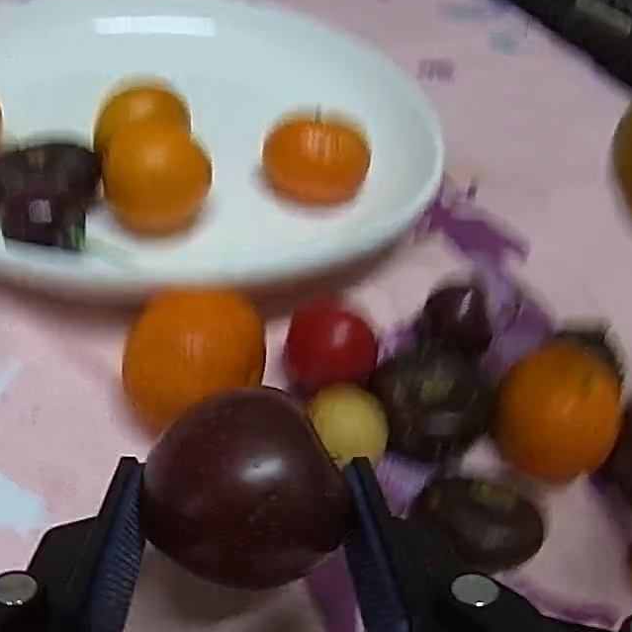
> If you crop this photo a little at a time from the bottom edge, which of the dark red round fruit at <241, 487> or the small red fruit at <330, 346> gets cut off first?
The dark red round fruit
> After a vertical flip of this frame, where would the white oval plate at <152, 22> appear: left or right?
Left
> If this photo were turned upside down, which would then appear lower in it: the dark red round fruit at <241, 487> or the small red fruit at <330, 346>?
The small red fruit
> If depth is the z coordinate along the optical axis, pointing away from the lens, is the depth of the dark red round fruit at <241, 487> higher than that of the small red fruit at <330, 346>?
No
